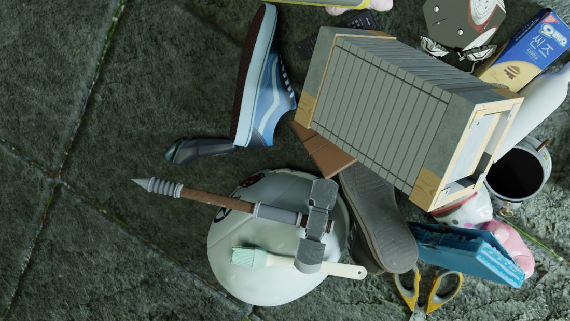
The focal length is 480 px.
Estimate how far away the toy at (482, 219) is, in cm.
76.1
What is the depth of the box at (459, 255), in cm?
73.9
